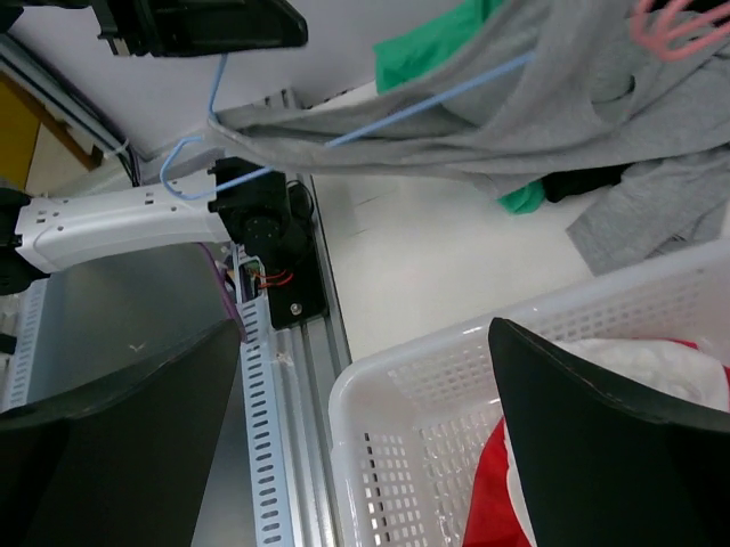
Query: Would a person carrying the gray garment at x=675, y=196 over to the white basket at x=414, y=409 have to move it toward the right or the left side of the photo?
Result: left
Query: For the gray garment at x=675, y=196 to reach the white basket at x=414, y=409, which vertical direction in the image does it need to move?
Result: down
